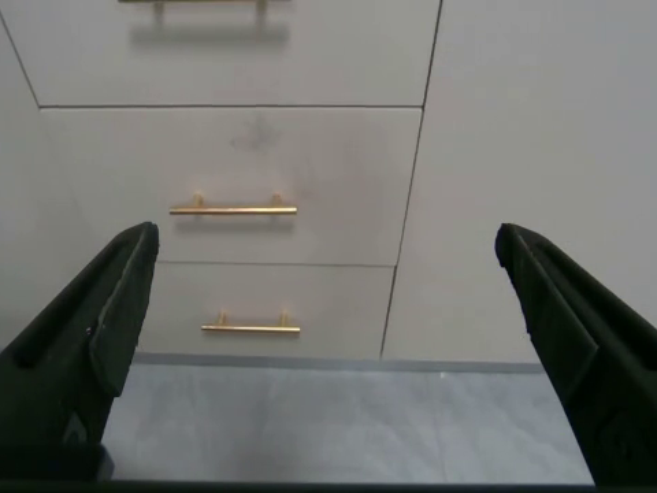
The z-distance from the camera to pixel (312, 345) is 777 millimetres.
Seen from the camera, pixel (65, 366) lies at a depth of 81 millimetres.
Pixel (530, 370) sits 818 millimetres from the camera.
